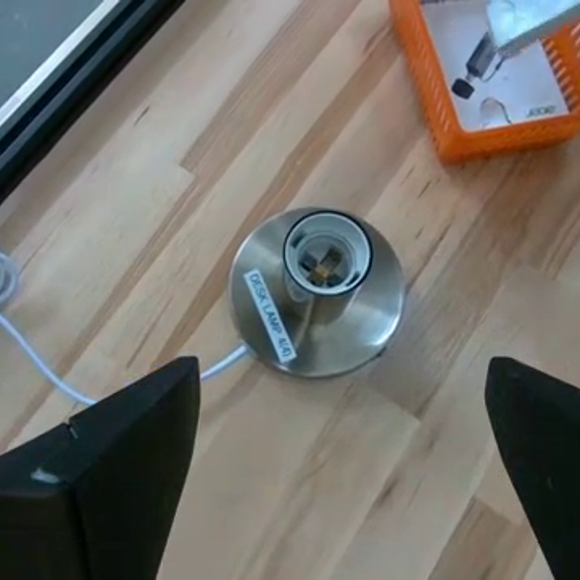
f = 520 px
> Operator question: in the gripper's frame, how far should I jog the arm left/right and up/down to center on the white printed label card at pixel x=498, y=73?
Right by 11.1cm, up by 7.5cm
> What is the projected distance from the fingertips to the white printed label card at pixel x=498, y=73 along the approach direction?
Approximately 26.3cm
